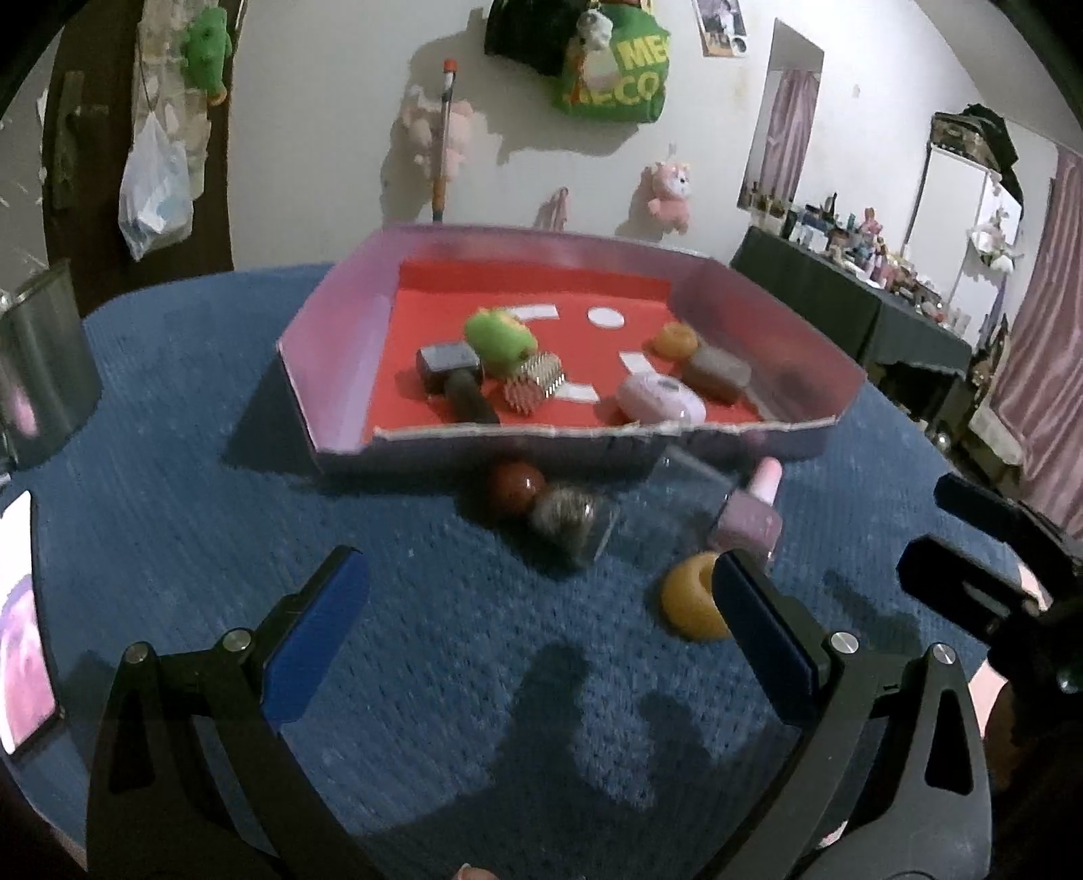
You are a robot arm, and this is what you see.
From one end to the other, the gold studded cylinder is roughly 3.8 cm.
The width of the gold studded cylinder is 2.2 cm.
